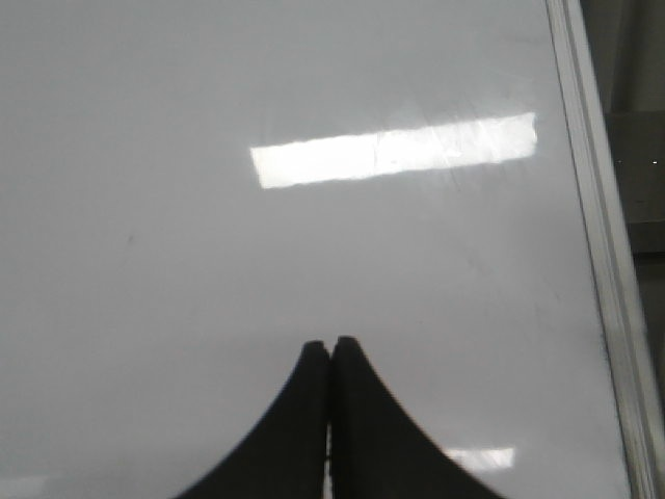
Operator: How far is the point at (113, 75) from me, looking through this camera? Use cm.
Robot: 32.9cm.
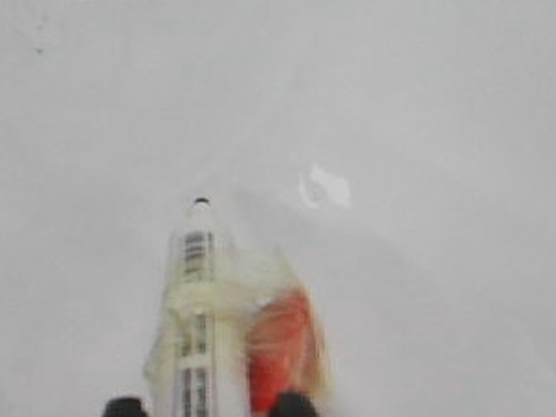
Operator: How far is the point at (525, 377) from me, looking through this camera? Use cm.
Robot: 19.9cm.
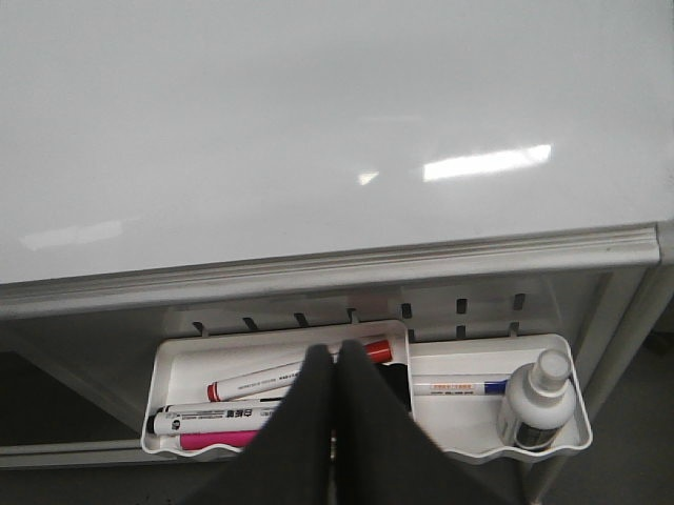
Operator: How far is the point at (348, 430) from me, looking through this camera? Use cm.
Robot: 8.6cm.
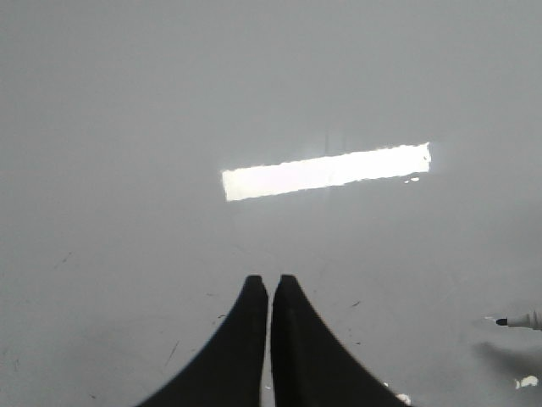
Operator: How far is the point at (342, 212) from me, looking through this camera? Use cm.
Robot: 34.6cm.
